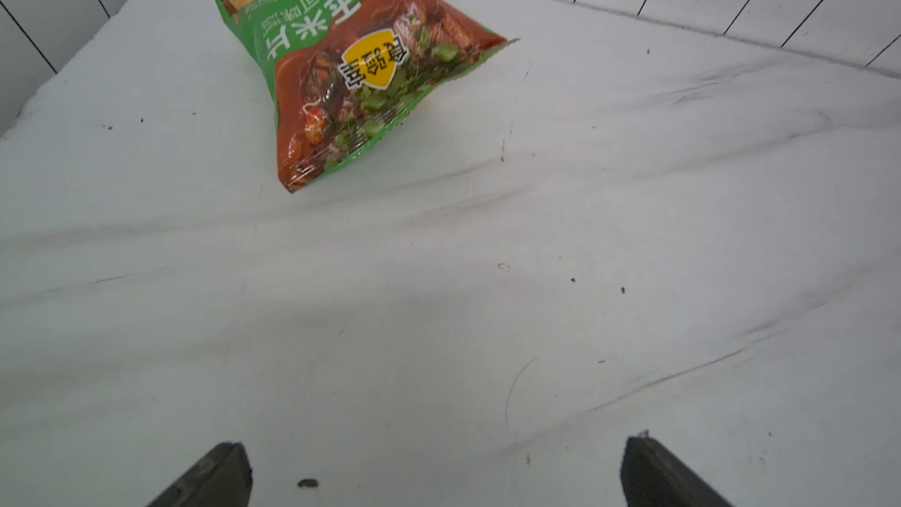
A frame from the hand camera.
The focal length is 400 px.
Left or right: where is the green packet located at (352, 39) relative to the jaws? The green packet? left.
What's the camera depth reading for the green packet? I'd estimate 17.6 cm.
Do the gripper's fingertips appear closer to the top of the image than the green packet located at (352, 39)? No.
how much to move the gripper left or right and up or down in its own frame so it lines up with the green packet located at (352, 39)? The gripper should go 2.9 cm left and 7.9 cm up.
